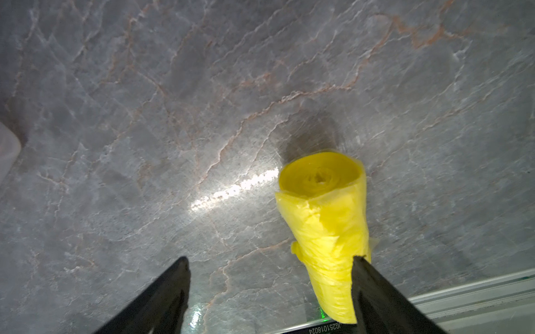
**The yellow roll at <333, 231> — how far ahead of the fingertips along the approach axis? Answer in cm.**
1.2 centimetres

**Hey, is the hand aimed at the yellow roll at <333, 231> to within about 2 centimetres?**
no

